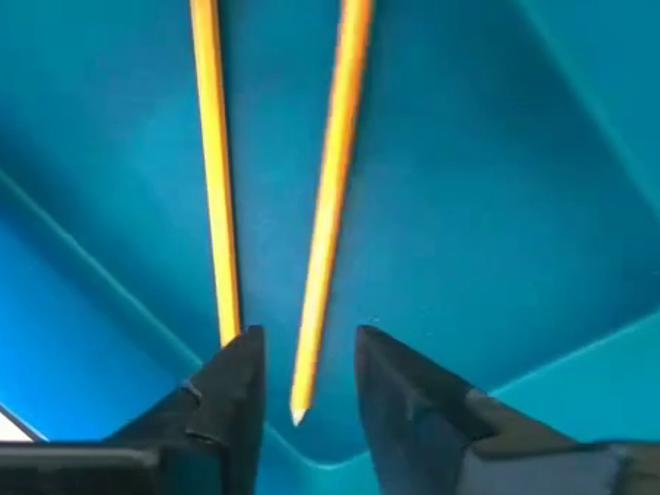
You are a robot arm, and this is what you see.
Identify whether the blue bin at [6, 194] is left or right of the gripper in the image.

left

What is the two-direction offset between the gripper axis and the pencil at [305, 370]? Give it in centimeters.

right 0.2 cm and down 4.8 cm

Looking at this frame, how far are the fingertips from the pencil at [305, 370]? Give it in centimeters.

8.2 cm

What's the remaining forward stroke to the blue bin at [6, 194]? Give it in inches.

3.3 in

